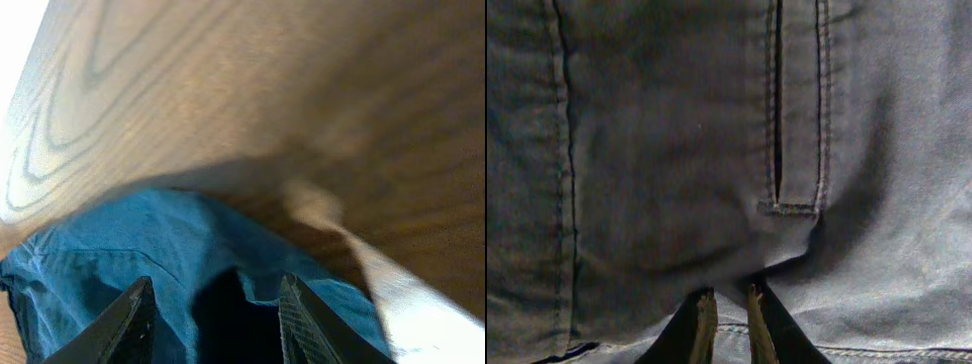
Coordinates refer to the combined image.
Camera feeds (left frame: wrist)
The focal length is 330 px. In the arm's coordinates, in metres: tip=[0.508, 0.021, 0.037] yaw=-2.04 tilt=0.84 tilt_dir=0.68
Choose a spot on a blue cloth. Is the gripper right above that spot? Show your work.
Blue cloth: pixel (107, 252)
Where the gripper would land: (296, 263)
Gap right in the image ≈ -0.134 m
Gap up in the image ≈ -0.026 m (measured parallel to the ground, though from here the point appears above the landing spot)
Image right, in the arm's axes = (cos(yaw), sin(yaw)) = (cos(-2.04), sin(-2.04)) = (-0.452, -0.892)
Image up, in the arm's axes = (-sin(yaw), cos(yaw)) = (0.892, -0.452)
Move = gap right × image right + gap up × image up = -0.134 × (-0.452, -0.892) + (-0.026) × (0.892, -0.452) = (0.037, 0.131) m
New position = tip + move = (0.508, 0.021) + (0.037, 0.131) = (0.545, 0.152) m
Distance to move = √(0.037² + 0.131²) = 0.136 m
Lined up (within 0.02 m)? 0.136 ≥ 0.02, so no
